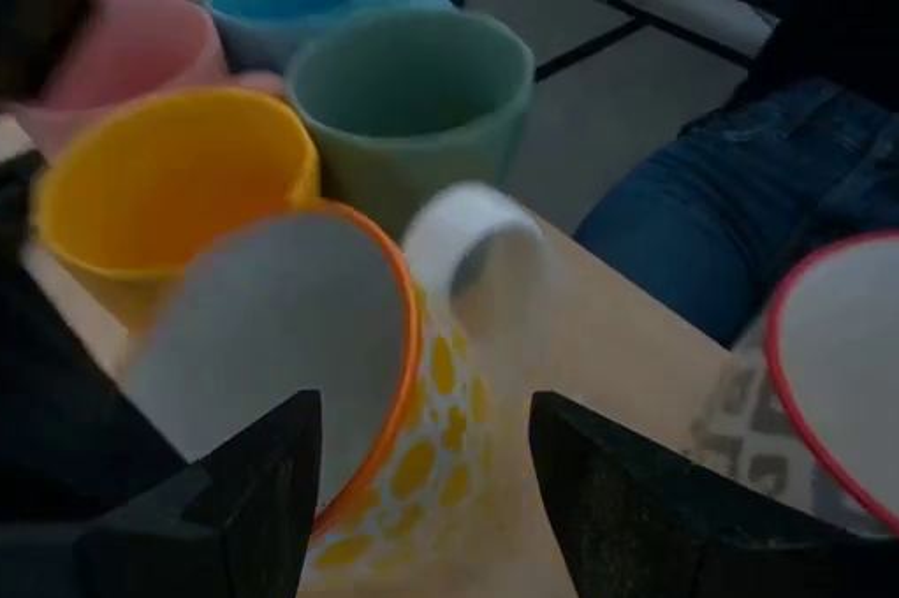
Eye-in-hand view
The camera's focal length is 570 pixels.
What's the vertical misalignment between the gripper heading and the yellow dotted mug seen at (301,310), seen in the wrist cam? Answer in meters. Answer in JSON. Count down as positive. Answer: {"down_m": -0.005}
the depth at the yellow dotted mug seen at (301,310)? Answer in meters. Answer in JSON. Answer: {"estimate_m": 0.158}
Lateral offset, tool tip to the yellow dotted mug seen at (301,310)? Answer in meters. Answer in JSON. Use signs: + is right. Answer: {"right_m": -0.034}
